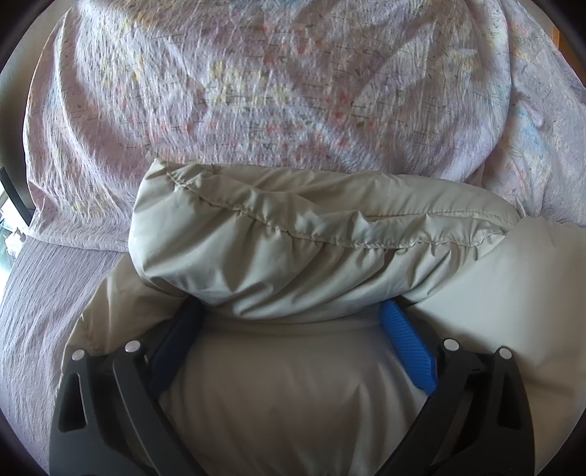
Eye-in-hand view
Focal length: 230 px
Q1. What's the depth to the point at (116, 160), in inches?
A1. Approximately 5.5 in.

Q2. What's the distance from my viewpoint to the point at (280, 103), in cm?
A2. I'd estimate 11.6 cm.

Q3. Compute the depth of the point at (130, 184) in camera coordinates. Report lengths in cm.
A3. Around 15.1 cm.

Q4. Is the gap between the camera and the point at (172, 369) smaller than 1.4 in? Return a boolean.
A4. False

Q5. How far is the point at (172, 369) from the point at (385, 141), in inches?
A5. Around 6.5 in, point to point.

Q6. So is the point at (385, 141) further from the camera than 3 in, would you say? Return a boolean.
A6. True

